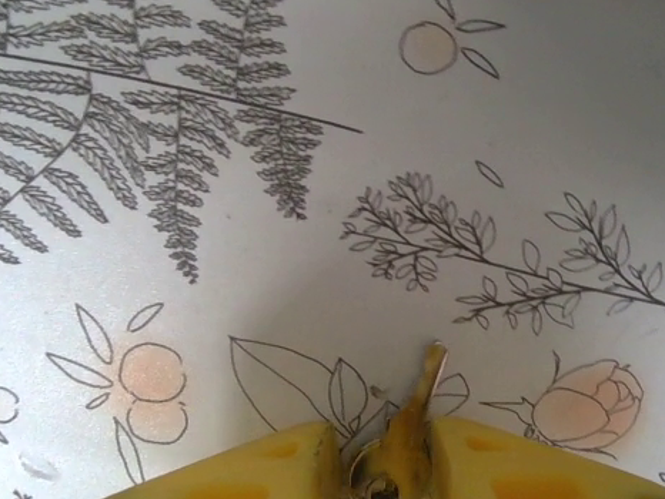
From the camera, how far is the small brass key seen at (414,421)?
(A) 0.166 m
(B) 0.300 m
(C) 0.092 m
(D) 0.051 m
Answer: (C) 0.092 m
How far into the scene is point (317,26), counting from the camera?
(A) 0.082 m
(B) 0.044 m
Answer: (A) 0.082 m
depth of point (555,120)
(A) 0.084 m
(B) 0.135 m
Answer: (A) 0.084 m
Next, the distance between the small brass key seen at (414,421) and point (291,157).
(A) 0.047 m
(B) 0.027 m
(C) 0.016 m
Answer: (A) 0.047 m
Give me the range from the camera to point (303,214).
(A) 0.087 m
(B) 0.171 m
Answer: (A) 0.087 m
